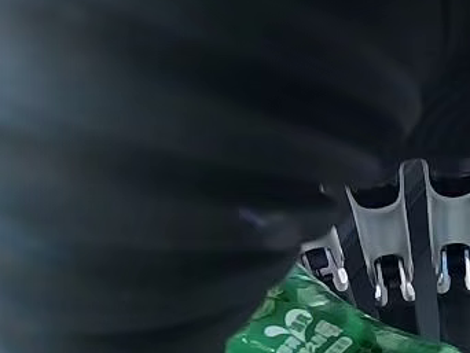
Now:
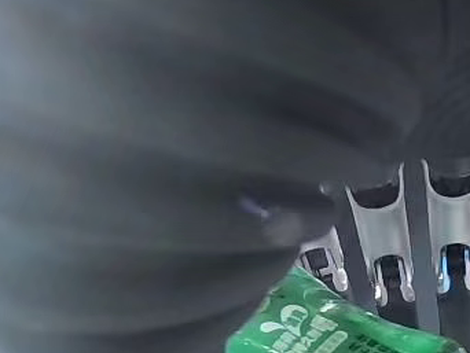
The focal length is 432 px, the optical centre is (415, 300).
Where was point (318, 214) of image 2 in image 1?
on the gripper
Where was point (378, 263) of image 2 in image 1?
on the gripper
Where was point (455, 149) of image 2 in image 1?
on the gripper
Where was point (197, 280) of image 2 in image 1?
on the gripper
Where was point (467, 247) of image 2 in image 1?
on the gripper
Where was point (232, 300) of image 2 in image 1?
on the gripper
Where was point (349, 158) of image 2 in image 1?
on the gripper
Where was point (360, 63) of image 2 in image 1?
on the gripper
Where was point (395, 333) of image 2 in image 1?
on the gripper
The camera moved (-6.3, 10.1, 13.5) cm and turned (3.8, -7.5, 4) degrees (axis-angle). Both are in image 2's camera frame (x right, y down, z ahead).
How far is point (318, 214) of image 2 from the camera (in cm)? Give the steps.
Match in image 1: it moves with the camera, so can't triangulate
Depth by eye ≈ 7.1 cm
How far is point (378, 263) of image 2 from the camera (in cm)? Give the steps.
Match in image 1: it moves with the camera, so can't triangulate
Depth by eye ≈ 16.0 cm
